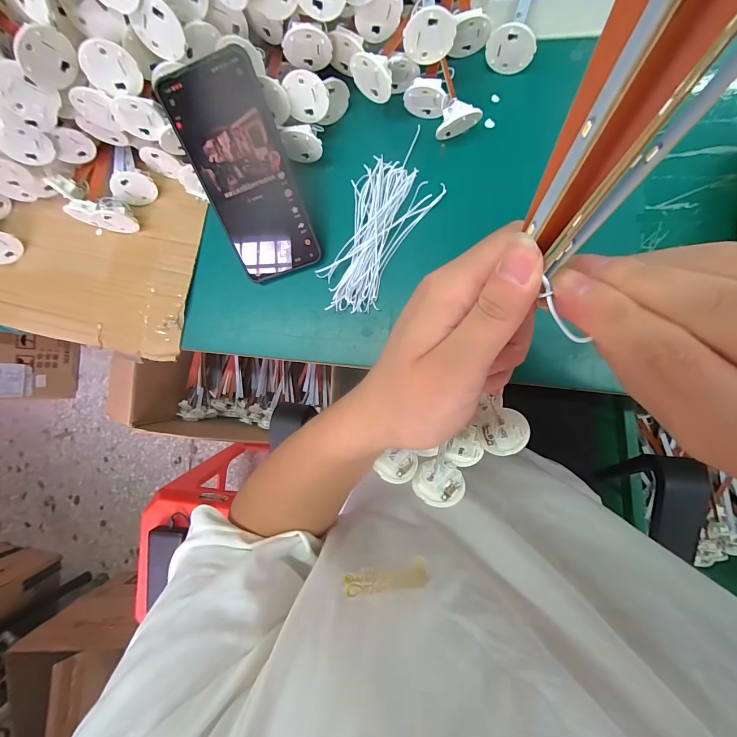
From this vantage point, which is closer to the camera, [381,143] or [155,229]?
[381,143]

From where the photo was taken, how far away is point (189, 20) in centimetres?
26.4

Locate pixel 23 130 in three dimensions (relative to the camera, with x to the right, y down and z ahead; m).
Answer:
(-0.298, -0.206, 0.298)

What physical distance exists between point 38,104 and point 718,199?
545 mm

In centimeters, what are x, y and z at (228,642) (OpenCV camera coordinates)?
(-7.4, 14.5, 18.2)

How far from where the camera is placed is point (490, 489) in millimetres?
339

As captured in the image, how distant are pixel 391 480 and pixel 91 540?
1.41 m

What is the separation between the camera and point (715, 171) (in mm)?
280

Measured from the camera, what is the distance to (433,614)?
186 mm

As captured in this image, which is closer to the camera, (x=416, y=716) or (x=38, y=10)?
(x=416, y=716)

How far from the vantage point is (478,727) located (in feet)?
0.45

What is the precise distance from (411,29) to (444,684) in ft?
1.34

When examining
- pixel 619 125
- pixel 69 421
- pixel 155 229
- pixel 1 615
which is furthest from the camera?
pixel 69 421

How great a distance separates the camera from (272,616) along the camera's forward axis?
201 mm

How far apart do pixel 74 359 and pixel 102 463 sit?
0.38 metres

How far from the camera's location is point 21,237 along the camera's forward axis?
39.2 centimetres

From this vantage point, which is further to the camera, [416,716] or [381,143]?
[381,143]

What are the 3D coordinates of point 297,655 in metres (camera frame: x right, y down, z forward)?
(-0.035, 0.141, 0.169)

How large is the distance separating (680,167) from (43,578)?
5.680 feet

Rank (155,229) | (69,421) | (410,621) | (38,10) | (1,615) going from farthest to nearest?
(69,421) → (1,615) → (155,229) → (38,10) → (410,621)

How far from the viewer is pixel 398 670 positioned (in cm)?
16.0

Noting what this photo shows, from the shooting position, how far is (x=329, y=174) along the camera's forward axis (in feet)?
1.06

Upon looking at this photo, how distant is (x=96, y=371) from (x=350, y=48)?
1377 millimetres
